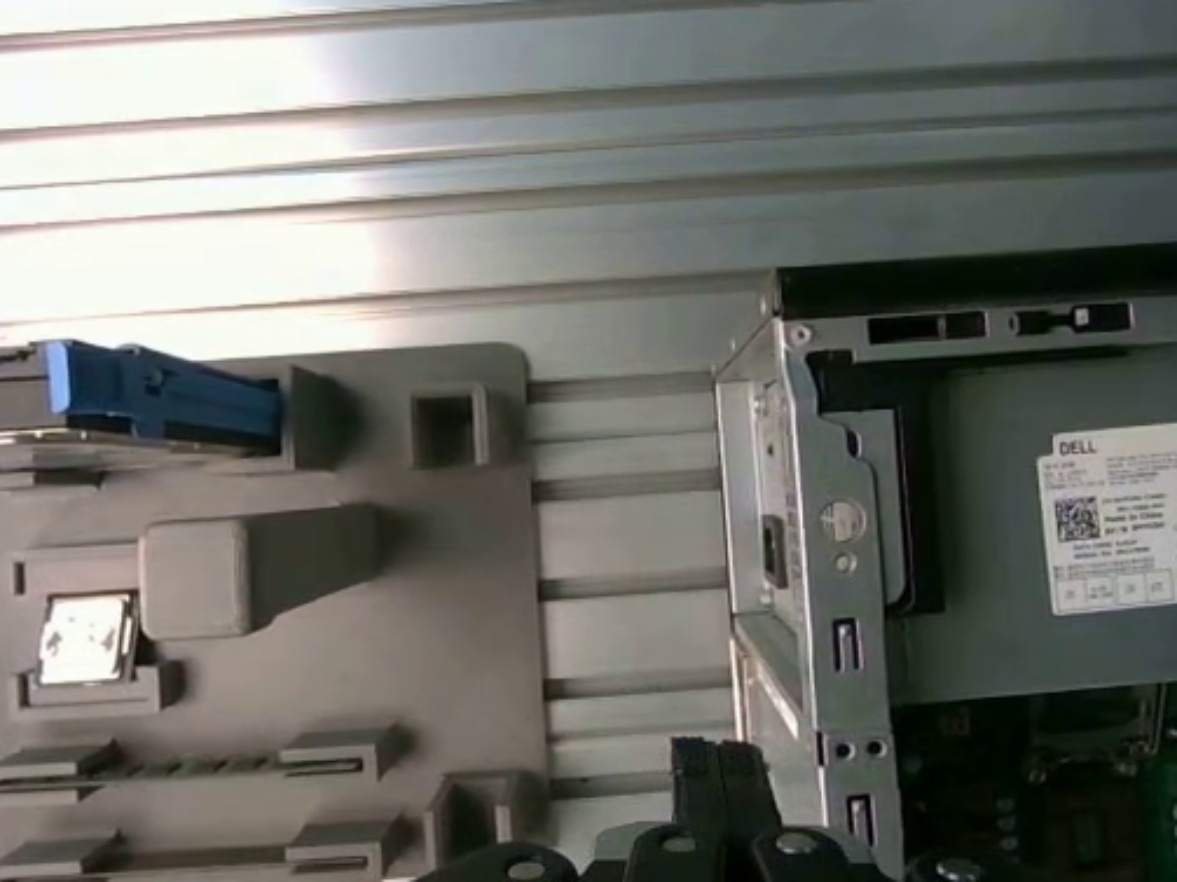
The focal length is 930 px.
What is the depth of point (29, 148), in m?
0.379
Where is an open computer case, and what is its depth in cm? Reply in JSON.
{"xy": [808, 560], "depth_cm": 20.2}
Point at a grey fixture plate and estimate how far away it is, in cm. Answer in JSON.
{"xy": [466, 560], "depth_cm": 36.8}
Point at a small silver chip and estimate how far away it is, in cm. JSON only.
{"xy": [80, 639], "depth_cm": 35.3}
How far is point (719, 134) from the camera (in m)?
0.382
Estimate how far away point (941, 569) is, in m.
0.206
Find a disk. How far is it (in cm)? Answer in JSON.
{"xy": [136, 389], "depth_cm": 23.4}
